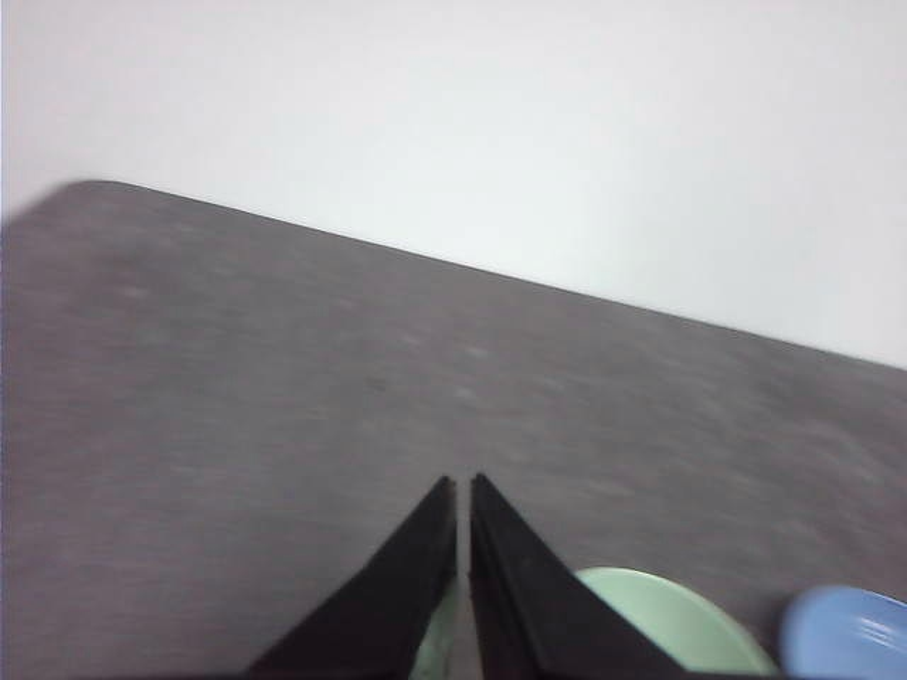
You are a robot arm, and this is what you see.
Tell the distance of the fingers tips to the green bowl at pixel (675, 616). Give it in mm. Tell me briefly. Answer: Looks like 292 mm.
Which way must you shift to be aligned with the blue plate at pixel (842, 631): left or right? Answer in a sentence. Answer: Pretty sure it's right.
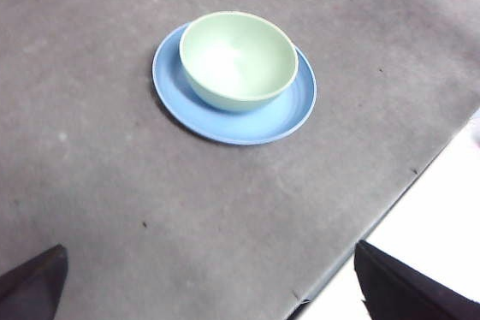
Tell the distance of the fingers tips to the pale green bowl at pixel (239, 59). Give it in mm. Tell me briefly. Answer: Looks like 418 mm.
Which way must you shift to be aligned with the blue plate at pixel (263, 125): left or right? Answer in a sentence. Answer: Pretty sure it's right.
